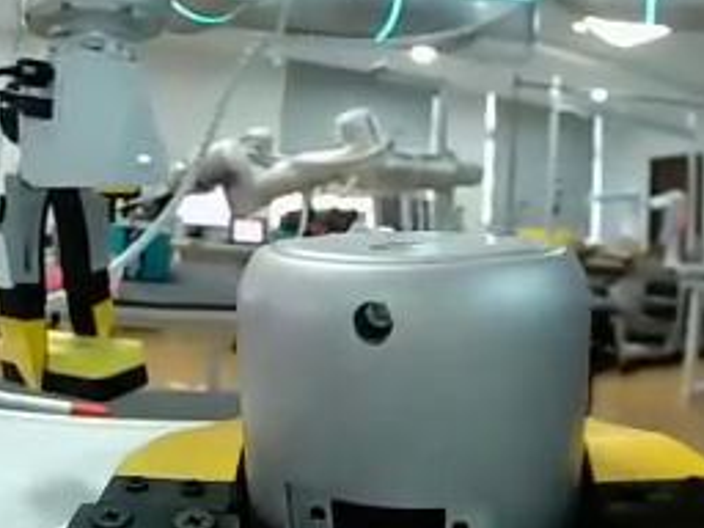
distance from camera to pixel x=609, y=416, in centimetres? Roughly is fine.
281 centimetres

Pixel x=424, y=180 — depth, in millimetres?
1987 millimetres

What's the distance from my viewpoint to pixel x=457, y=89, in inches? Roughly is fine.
185 inches

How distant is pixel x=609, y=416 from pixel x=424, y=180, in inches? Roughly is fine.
70 inches

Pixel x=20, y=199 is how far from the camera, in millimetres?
297 millimetres

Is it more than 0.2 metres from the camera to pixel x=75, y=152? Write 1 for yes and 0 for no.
1

